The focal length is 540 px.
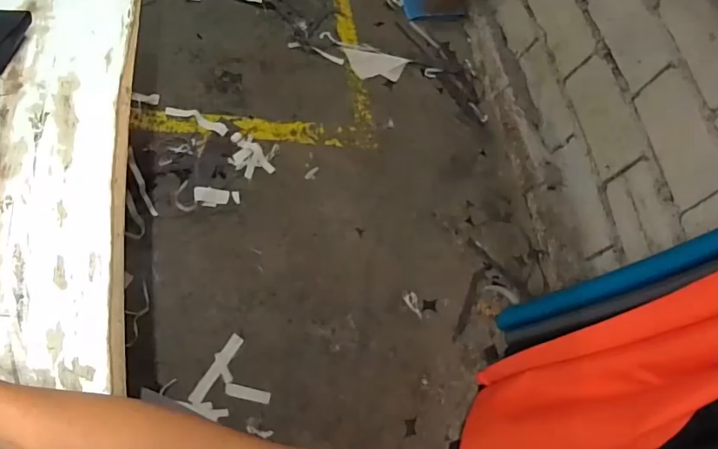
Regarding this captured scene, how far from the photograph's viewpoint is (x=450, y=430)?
135.7cm

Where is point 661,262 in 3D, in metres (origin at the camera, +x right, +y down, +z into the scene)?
(0.862, 0.122, 1.348)

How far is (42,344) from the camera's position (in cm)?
37.6

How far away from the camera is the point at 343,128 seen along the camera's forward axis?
162.3cm

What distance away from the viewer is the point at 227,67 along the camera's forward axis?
5.065 ft

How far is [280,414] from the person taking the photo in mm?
1206

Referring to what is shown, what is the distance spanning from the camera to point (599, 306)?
138.3 cm

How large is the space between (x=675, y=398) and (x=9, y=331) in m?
1.185

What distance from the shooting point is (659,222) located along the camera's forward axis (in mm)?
1375

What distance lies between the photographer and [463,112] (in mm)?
1872

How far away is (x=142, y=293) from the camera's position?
118.6 cm

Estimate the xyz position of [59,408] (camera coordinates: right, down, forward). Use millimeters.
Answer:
(-201, 131, 311)

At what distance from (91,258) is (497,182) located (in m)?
1.546

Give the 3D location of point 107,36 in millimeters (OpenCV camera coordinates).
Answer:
(-271, -201, 507)
